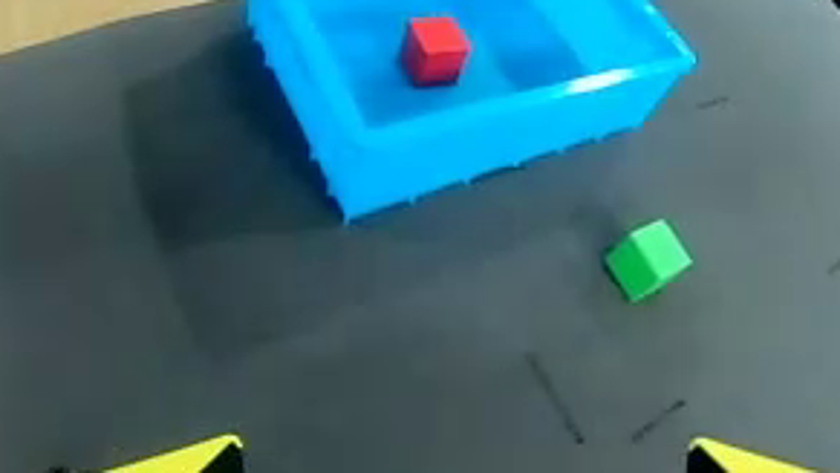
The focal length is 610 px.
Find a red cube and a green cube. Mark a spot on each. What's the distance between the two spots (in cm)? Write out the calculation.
Red cube: at (431, 56), depth: about 33.5 cm
Green cube: at (650, 255), depth: about 30.6 cm
Offset across the image: about 16.0 cm
Depth offset = 33.5 - 30.6 = 2.9 cm
Distance = sqrt(offset across the image^2 + depth offset^2) = sqrt(16.0^2 + 2.9^2) = 16.3 cm
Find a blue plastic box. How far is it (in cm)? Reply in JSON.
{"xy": [572, 62], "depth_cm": 41.2}
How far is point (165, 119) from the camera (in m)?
0.300
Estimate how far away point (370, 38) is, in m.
0.363
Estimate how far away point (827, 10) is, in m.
0.655
